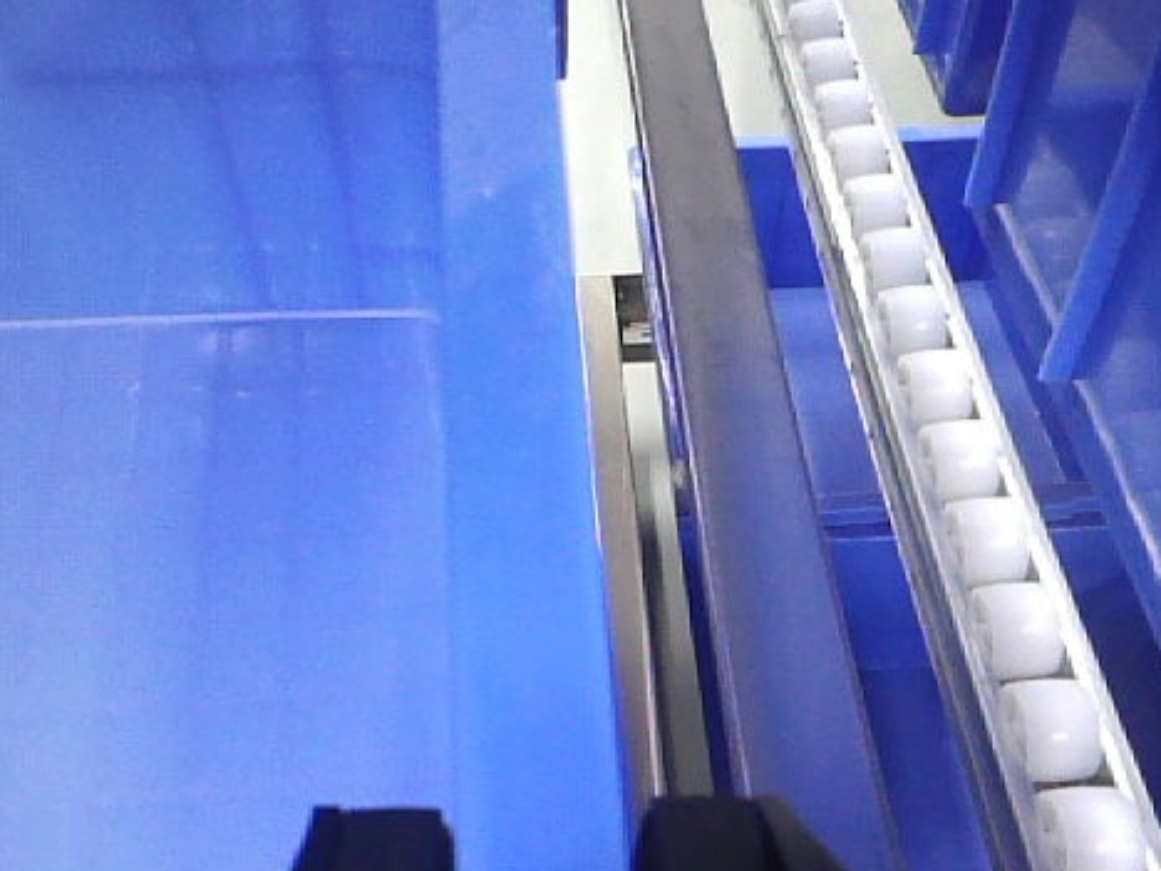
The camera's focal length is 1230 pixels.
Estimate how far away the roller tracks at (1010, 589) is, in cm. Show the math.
Actual span ≈ 4.6 cm
Opposite edges: (925, 621), (1059, 571)
Apparent span = sqrt((1059 - 925)^2 + (621 - 571)^2) = 143 px
Depth = focal length * actual span / apparent span = 1230 * 4.6 / 143 = 39.6 cm
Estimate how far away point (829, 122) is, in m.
0.580
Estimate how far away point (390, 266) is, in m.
0.323
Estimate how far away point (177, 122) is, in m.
0.272
